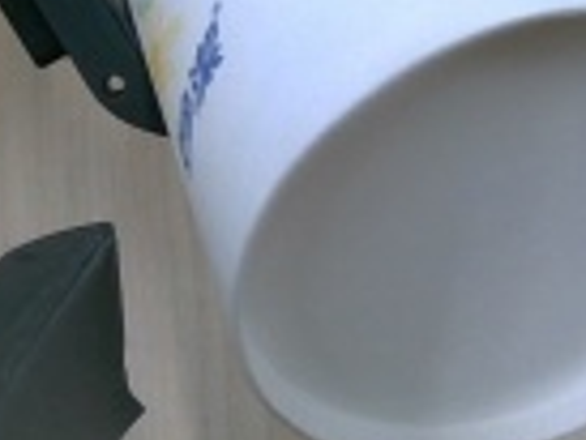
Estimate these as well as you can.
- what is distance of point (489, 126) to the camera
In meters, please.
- It's roughly 0.078 m from the lens.
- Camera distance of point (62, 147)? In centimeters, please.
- 22.0 cm or so.
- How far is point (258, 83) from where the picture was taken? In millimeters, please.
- Maybe 79 mm.
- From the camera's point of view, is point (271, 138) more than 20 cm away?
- nope
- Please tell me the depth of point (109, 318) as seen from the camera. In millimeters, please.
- The depth is 92 mm.
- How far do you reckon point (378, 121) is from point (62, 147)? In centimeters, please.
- It comes to 15.9 cm.
